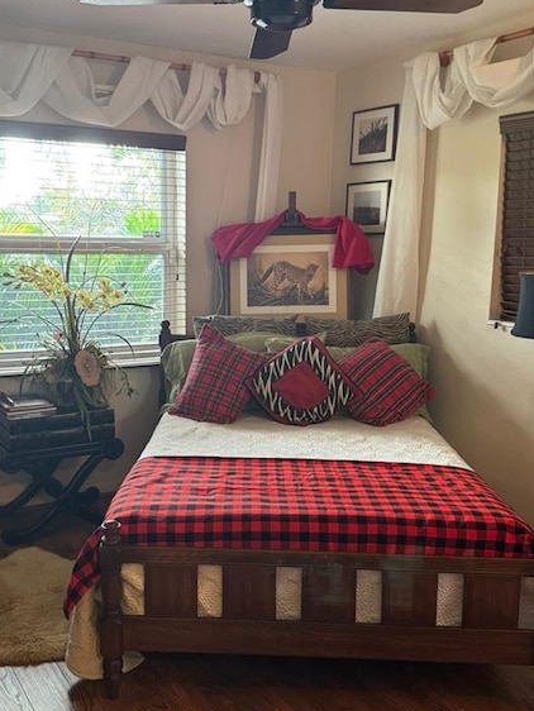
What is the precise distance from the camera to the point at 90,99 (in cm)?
362

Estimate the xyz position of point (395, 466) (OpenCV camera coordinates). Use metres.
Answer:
(0.50, 0.43, 2.82)

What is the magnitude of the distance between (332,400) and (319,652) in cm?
132

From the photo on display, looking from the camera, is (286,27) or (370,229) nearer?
(286,27)

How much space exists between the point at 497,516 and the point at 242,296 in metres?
2.19

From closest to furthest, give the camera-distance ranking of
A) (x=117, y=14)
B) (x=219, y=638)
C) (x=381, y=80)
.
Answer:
(x=219, y=638) → (x=117, y=14) → (x=381, y=80)

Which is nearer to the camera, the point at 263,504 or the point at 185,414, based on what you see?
the point at 263,504

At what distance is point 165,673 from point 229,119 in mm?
2939

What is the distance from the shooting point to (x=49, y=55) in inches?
136

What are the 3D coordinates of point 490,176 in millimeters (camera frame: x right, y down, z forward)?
(1079, -868, 3605)

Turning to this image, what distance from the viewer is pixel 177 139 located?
3996 mm

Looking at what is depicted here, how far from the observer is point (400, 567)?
7.38ft

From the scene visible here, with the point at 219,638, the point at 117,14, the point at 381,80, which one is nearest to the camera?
the point at 219,638

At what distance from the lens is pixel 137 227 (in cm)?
399

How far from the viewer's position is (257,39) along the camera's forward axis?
258 cm

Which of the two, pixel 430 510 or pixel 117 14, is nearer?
pixel 430 510

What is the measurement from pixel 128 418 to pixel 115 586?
1.92 m

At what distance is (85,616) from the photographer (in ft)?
7.31

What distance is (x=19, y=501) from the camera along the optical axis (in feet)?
11.6

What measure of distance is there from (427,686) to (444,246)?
7.46ft

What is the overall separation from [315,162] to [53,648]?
3.20 metres

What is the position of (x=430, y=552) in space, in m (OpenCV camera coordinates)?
(0.50, 0.61, 2.25)

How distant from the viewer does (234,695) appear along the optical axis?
229cm
